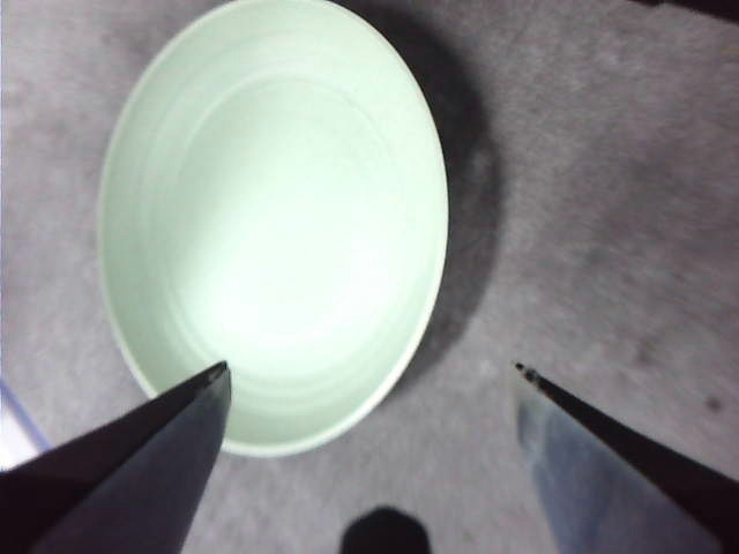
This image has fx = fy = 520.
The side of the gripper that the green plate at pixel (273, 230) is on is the left.
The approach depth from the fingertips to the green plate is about thirteen centimetres.
